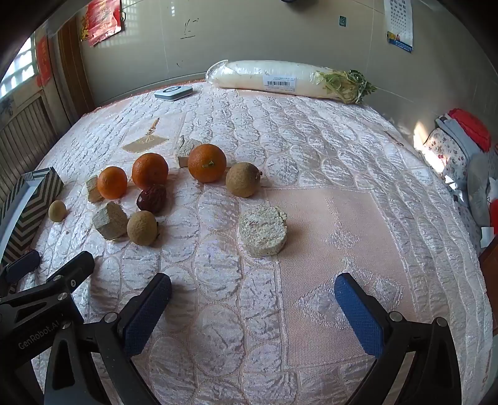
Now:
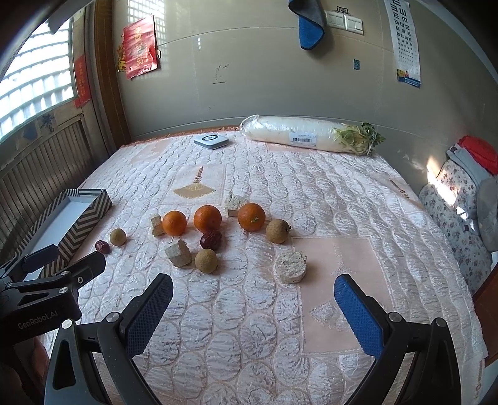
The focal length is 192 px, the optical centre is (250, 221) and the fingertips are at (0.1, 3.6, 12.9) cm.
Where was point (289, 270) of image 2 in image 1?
[260, 237]
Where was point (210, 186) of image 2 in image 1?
[164, 135]
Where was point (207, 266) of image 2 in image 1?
[141, 236]
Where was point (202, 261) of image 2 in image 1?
[134, 229]
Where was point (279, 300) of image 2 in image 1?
[246, 284]
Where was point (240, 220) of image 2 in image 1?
[190, 167]
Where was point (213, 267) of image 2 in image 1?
[151, 237]
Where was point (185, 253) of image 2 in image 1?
[117, 220]
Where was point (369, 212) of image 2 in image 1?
[366, 161]
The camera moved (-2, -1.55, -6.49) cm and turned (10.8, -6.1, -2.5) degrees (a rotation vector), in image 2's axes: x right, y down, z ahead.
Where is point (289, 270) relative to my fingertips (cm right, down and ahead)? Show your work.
Match in image 1: (260, 237)
Lens distortion: small
Corrected for the turn = (260, 237) rotated by (-10.8, 6.1, 2.5) degrees = (280, 276)
Parallax in x = 280 − 289 = -9 px, too small to triangulate
Depth by eye ≈ 17.1 cm
Right of the camera ≈ 3.7 cm
Down from the camera ≈ 4.6 cm
From the fingertips = (right, down, depth) − fingertips = (3.7, 4.6, 17.1) − (0.1, 3.6, 12.9) = (3.6, 1.0, 4.2) cm
Would closing now pinch that exact spot? no
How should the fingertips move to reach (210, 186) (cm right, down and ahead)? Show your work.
Match in image 1: (164, 135)
Lens distortion: too large to triangulate
Depth by eye ≈ 31.6 cm
Right of the camera ≈ -6.6 cm
Down from the camera ≈ -6.0 cm
From the fingertips = (right, down, depth) − fingertips = (-6.6, -6.0, 31.6) − (0.1, 3.6, 12.9) = (-6.7, -9.6, 18.7) cm
Would closing now pinch that exact spot? no
